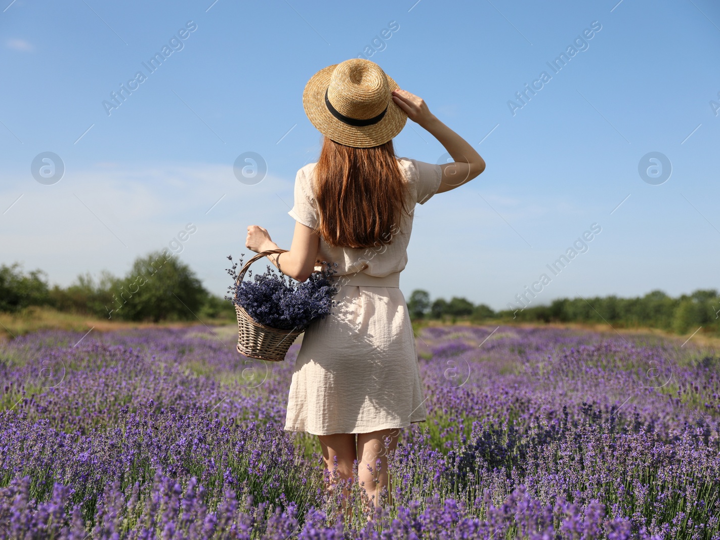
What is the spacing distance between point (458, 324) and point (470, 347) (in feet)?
26.1

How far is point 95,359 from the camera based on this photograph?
6401mm

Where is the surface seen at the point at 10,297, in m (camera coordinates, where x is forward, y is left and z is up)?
(13.39, 8.74, -0.69)

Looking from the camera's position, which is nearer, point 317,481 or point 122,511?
point 122,511

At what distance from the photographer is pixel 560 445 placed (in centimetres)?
296

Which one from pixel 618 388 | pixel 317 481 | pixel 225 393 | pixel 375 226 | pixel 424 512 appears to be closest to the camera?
pixel 424 512

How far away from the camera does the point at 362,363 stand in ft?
7.63

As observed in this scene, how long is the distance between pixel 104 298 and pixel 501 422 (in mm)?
18732

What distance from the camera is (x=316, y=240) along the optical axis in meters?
2.29

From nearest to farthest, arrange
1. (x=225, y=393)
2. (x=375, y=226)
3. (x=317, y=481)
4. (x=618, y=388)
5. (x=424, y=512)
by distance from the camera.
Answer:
(x=424, y=512), (x=375, y=226), (x=317, y=481), (x=225, y=393), (x=618, y=388)

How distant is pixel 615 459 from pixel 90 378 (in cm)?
410

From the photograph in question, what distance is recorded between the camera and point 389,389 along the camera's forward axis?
2372 millimetres

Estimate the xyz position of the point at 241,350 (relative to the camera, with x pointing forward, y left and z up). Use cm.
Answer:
(240, 53, -36)

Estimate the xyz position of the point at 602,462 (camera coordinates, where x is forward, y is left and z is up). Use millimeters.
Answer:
(2750, -1223, -972)

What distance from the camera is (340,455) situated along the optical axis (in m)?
2.50

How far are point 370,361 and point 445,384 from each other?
3.62 meters

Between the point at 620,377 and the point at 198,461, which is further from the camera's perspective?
the point at 620,377

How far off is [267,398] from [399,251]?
3.06 meters

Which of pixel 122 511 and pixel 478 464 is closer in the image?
pixel 122 511

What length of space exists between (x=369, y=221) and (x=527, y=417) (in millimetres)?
2377

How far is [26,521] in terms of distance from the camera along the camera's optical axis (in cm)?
150

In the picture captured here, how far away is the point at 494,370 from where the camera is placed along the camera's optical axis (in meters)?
7.37

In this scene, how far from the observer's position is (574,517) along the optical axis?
1662 millimetres
